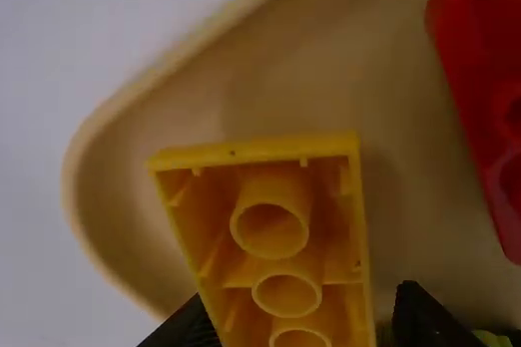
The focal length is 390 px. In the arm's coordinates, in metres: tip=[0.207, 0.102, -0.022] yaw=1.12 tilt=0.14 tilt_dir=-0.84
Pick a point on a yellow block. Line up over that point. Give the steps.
Yellow block: pixel (309, 270)
Going straight down, the gripper lands at: (309, 305)
Gap right in the image ≈ 0.000 m
Gap up in the image ≈ 0.028 m
Image right, in the arm's axes = (cos(yaw), sin(yaw)) = (cos(1.12), sin(1.12)) = (0.436, 0.900)
Image up, in the arm's axes = (-sin(yaw), cos(yaw)) = (-0.900, 0.436)
Move = gap right × image right + gap up × image up = 0.000 × (0.436, 0.900) + 0.028 × (-0.900, 0.436) = (-0.025, 0.012) m
Target = tip + move = (0.207, 0.102) + (-0.025, 0.012) = (0.182, 0.114) m
Length of the move = √((-0.025)² + 0.012²) = 0.028 m
Lined up before the move (within 0.02 m)? 0.028 ≥ 0.02, so no
